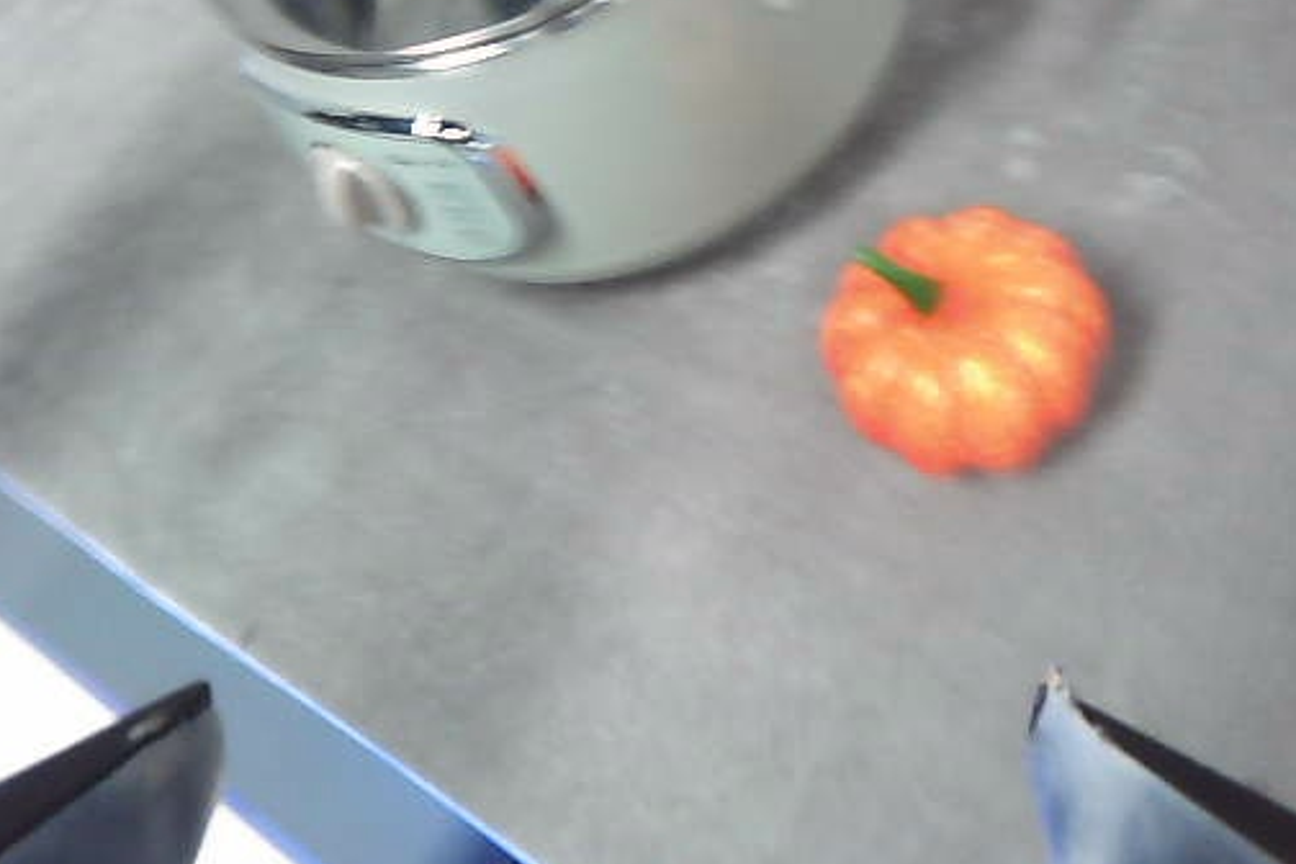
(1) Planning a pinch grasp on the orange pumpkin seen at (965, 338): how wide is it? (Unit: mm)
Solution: It measures about 84 mm.
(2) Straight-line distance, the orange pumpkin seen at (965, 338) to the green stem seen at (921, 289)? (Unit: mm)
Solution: ~20 mm
